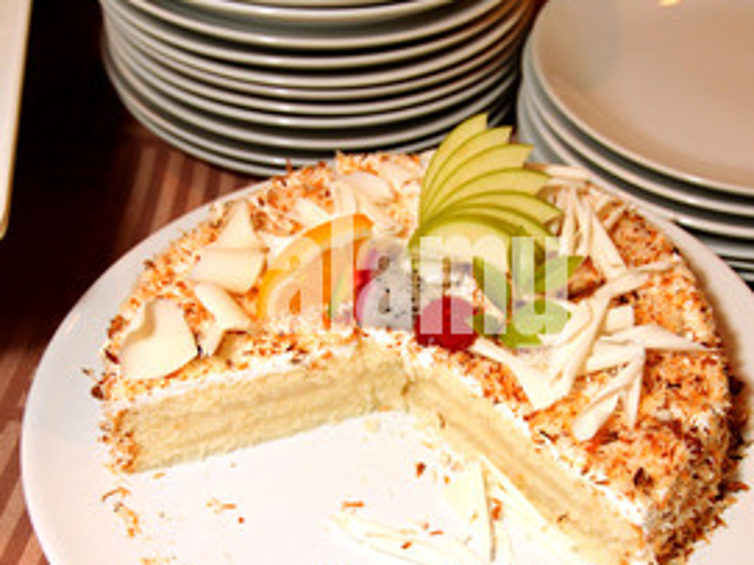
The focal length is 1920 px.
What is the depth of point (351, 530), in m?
0.75
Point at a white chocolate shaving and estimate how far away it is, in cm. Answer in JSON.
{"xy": [157, 340], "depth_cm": 77.4}
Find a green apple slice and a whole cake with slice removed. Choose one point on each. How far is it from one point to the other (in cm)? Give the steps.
Green apple slice: pixel (510, 207), depth ≈ 79.4 cm
Whole cake with slice removed: pixel (440, 335), depth ≈ 79.4 cm
Offset across the image ≈ 6.0 cm
Depth offset = 79.4 − 79.4 = 0.0 cm
Straight-line distance = √(offset across the image² + depth offset²) = √(6.0² + 0.0²) = 6.0 cm
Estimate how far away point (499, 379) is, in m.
0.78
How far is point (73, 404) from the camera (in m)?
0.77
